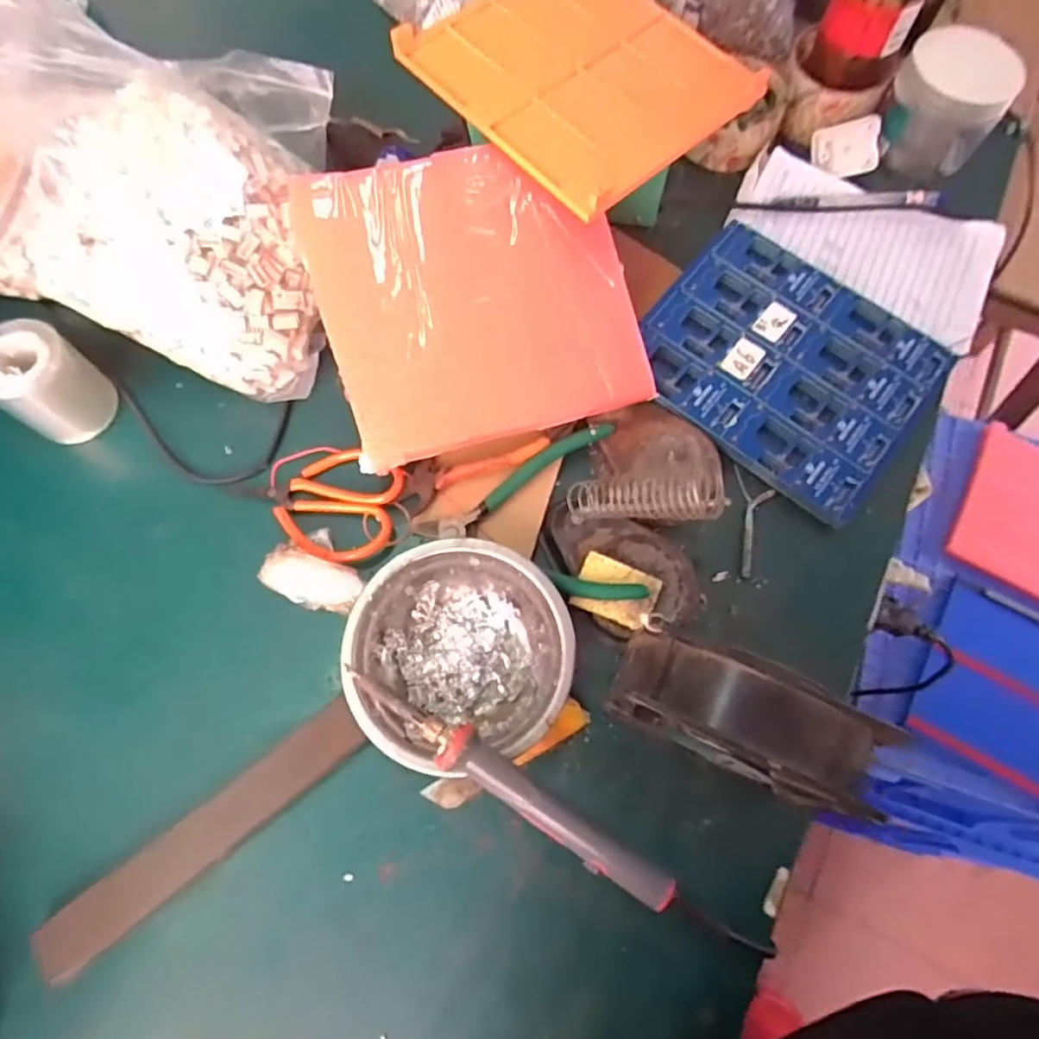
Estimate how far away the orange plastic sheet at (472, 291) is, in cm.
41.0
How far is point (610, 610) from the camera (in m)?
0.392
